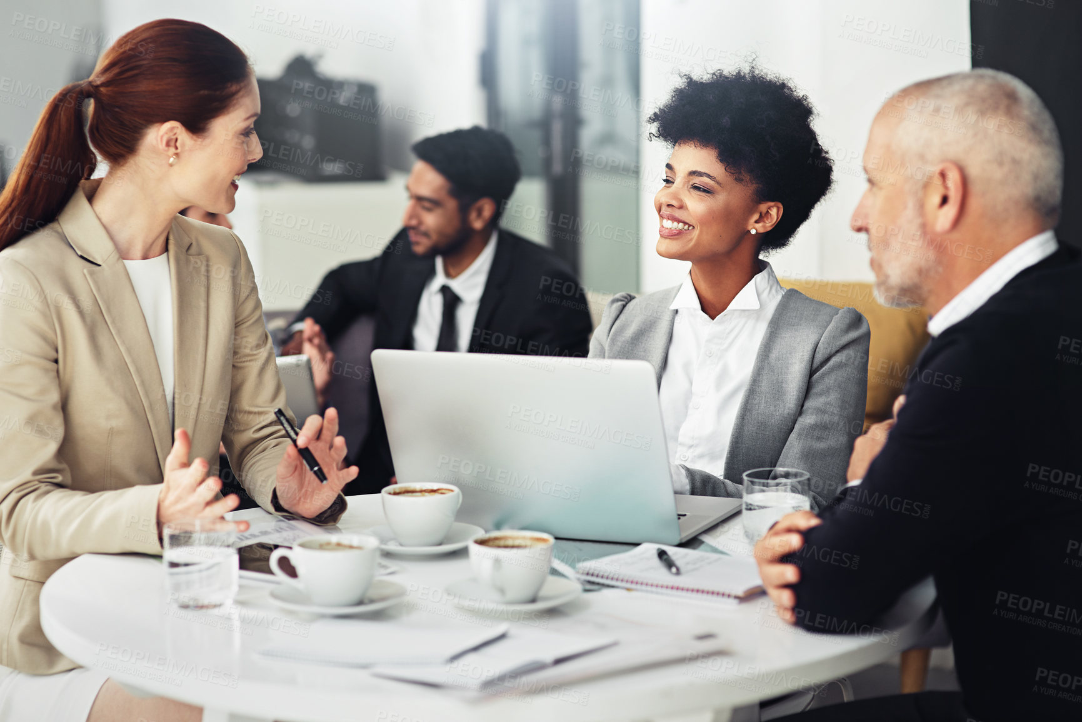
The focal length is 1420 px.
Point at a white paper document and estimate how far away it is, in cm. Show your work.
Location: (383, 642)
Endpoints: (260, 651), (506, 631)
Apparent span = sqrt((506 - 260)^2 + (651 - 631)^2) = 247 px
Real span: about 24.0 cm
Depth = focal length * real span / apparent span = 1420 * 24.0 / 247 = 138.0 cm
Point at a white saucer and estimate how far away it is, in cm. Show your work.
Location: (492, 604)
Endpoints: (450, 597), (581, 593)
Apparent span = sqrt((581 - 450)^2 + (597 - 593)^2) = 131 px
Real span: about 13.5 cm
Depth = focal length * real span / apparent span = 1420 * 13.5 / 131 = 146.3 cm
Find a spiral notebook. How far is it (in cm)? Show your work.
Location: (684, 582)
Endpoints: (578, 565), (762, 584)
Apparent span = sqrt((762 - 578)^2 + (584 - 565)^2) = 185 px
Real span: about 20.2 cm
Depth = focal length * real span / apparent span = 1420 * 20.2 / 185 = 155.0 cm
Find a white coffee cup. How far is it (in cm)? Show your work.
Location: (331, 567)
Endpoints: (270, 568), (374, 566)
Apparent span = sqrt((374 - 270)^2 + (568 - 566)^2) = 104 px
Real span: about 10.5 cm
Depth = focal length * real span / apparent span = 1420 * 10.5 / 104 = 143.4 cm
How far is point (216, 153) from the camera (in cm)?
201.2
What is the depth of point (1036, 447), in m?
1.40
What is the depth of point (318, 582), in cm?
143.3
